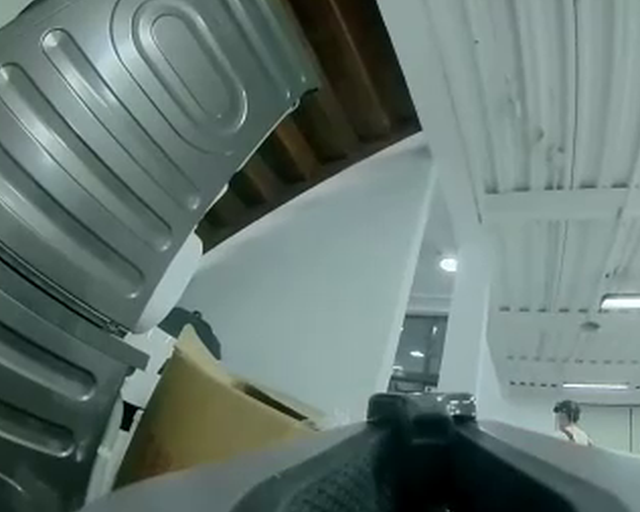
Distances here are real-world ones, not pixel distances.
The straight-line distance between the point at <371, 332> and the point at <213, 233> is 134 cm.
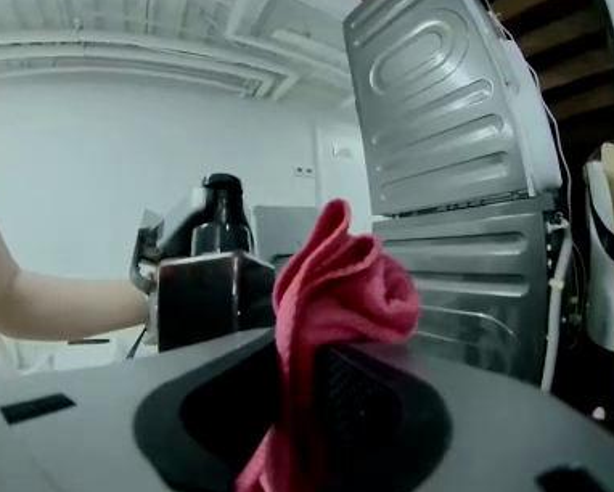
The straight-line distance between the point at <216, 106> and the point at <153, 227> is 211 cm.
